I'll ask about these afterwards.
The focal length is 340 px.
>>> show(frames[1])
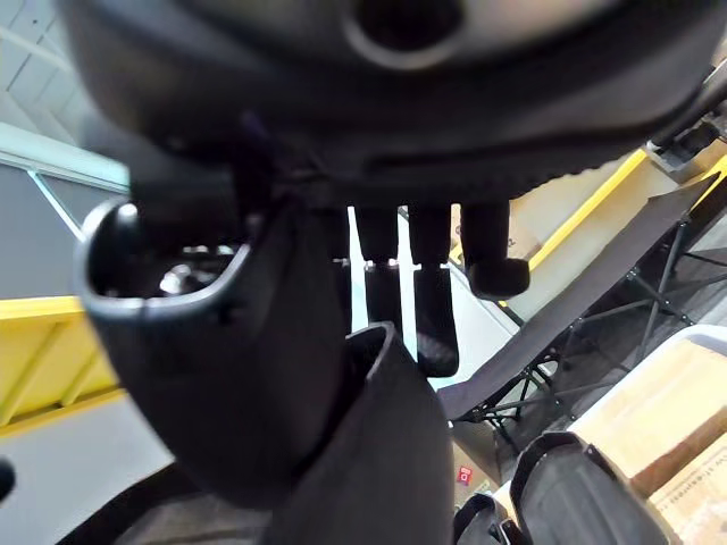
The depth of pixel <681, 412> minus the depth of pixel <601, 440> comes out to -2.6 in.
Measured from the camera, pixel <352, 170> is 2.5 in away.
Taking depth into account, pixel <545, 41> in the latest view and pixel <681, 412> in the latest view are 19.2 in apart.
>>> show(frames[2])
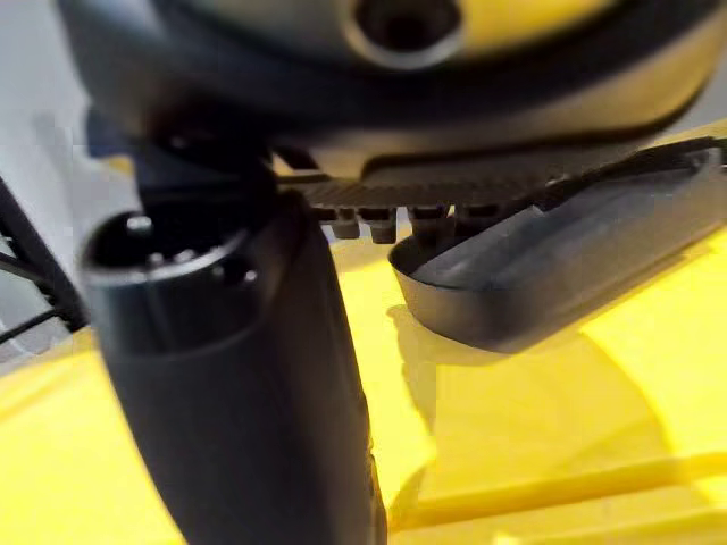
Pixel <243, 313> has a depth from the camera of 1.8 in.
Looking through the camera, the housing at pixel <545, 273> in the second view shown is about 5.9 in away.
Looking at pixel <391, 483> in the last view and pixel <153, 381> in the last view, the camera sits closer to pixel <153, 381> in the last view.
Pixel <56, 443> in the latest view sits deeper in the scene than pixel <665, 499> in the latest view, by 5.5 in.
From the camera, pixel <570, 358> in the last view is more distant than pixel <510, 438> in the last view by 0.9 in.
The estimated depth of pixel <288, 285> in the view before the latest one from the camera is 2.5 in.
